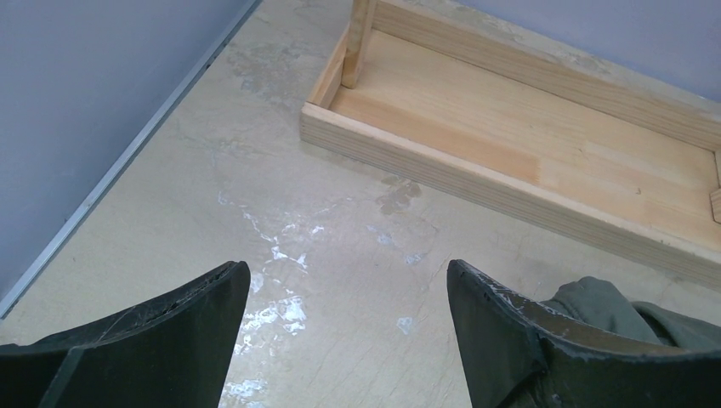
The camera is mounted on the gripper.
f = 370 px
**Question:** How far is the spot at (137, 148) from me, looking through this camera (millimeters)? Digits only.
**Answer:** 410

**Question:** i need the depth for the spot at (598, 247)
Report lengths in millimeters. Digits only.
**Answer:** 432

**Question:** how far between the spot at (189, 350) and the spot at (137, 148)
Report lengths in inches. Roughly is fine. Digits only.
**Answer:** 15

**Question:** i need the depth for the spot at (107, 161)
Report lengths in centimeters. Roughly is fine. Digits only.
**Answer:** 41

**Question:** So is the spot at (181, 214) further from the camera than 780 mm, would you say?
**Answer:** Nope.

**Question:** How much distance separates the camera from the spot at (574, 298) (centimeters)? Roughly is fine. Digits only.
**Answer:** 31

